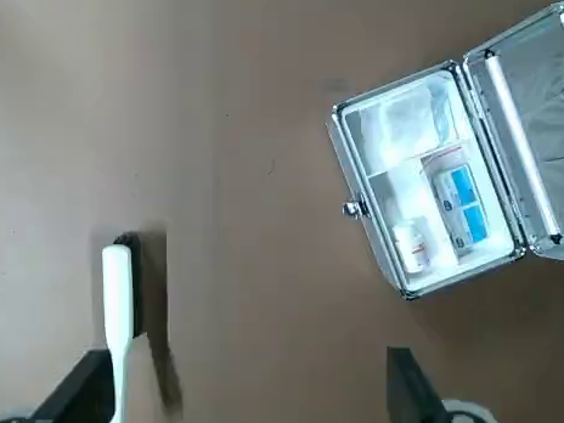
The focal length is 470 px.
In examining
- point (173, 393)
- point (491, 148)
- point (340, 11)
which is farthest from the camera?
point (173, 393)

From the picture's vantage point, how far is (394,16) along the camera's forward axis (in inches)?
25.67

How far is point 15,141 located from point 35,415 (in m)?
0.67

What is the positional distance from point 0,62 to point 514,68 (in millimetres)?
678

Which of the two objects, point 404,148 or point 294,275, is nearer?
point 404,148

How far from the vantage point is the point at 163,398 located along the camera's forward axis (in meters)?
0.70

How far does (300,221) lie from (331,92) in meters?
0.19

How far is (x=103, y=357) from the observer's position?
166 millimetres

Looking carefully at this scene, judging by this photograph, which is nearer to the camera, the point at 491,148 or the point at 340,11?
the point at 491,148

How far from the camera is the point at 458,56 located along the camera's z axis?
2.156ft

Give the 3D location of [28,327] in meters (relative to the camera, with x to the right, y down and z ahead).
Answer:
(-0.370, 0.169, 0.690)

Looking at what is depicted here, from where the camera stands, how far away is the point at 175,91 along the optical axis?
66.2 centimetres

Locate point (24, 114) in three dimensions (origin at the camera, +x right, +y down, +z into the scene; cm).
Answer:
(-37.0, -13.9, 66.5)

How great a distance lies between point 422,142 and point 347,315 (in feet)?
0.89

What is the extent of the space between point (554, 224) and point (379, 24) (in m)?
0.35

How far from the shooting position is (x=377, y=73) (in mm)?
659

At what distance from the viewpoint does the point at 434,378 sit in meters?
0.69

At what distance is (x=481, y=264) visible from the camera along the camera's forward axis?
572 millimetres

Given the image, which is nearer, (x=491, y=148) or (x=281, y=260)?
(x=491, y=148)

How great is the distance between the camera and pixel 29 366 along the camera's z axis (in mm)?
695

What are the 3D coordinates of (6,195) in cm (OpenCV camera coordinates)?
(-39.8, -2.4, 67.4)

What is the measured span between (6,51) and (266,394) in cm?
62.1

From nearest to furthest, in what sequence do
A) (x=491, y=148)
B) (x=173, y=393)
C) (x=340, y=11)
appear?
(x=491, y=148) < (x=340, y=11) < (x=173, y=393)
